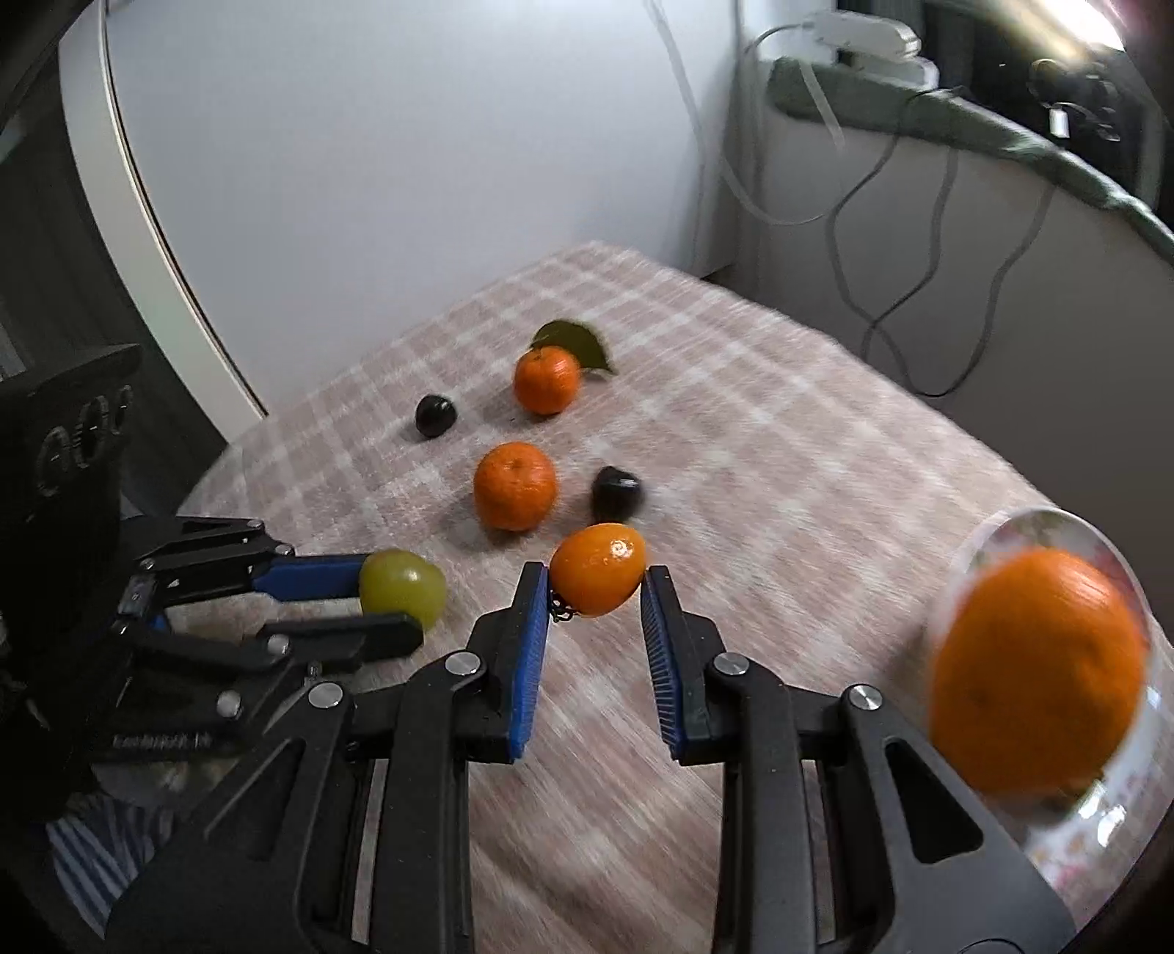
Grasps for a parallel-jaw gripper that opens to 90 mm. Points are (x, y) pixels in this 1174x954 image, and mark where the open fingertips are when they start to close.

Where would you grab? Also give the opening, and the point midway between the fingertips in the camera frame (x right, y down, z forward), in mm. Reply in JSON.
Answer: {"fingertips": [[500, 412], [618, 346]], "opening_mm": 83, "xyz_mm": [-15, -49, 253]}

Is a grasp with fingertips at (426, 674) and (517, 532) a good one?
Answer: No

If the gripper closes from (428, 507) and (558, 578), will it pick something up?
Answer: No

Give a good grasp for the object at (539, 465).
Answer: [[458, 522], [580, 476]]

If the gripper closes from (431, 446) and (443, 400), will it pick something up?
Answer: Yes

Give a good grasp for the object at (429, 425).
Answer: [[409, 423], [467, 420]]

